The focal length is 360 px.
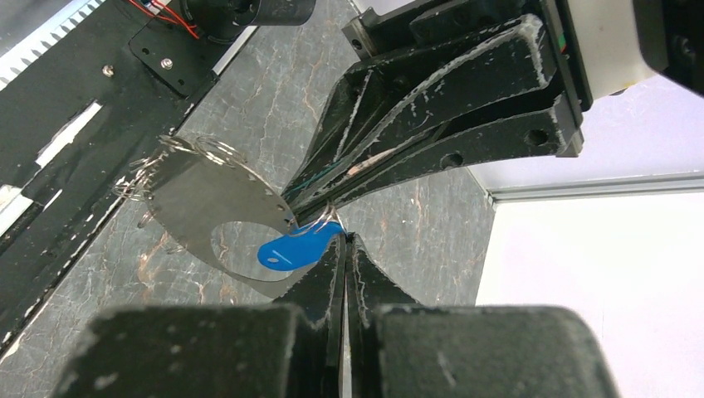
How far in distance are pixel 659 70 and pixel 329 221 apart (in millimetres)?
128

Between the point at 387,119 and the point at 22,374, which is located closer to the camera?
the point at 387,119

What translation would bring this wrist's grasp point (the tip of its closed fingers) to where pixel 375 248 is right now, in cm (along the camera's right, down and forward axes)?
(4.2, 6.1, 42.9)

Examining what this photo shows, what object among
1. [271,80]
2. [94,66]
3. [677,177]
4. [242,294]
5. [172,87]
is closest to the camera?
[94,66]

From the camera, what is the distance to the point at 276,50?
18.40 inches

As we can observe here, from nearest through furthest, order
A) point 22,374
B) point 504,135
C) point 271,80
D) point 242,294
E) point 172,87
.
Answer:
point 504,135 < point 22,374 < point 172,87 < point 242,294 < point 271,80

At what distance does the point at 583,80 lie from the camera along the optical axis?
129 millimetres

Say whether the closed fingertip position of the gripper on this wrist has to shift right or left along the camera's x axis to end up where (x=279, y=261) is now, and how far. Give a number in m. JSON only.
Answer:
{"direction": "left", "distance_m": 0.033}

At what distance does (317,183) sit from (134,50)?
11.83 inches

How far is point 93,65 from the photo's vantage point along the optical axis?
31.7 cm

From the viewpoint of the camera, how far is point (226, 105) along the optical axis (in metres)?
0.412

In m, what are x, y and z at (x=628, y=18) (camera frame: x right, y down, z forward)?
(0.087, -0.057, 0.112)

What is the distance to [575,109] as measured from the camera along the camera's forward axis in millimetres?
127

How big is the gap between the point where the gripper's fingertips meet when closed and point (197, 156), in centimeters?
7.2

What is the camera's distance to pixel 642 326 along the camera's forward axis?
626 millimetres

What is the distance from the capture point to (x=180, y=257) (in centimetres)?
36.4

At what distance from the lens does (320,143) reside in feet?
0.567

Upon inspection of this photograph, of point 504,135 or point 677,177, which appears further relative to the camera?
point 677,177

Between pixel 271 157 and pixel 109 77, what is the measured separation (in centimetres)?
18.5

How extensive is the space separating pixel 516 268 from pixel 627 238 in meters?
0.221

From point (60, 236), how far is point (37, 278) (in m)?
0.035

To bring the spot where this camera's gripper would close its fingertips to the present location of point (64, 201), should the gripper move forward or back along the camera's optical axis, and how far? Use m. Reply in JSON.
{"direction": "forward", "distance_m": 0.151}

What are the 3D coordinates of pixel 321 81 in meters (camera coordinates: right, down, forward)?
(-0.041, -0.172, 0.520)

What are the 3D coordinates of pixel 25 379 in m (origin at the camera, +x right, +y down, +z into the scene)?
(-0.252, 0.139, 0.278)

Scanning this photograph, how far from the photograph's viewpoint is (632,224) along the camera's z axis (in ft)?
2.388

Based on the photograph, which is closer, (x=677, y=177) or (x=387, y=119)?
(x=387, y=119)

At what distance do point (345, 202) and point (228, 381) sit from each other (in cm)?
12.9
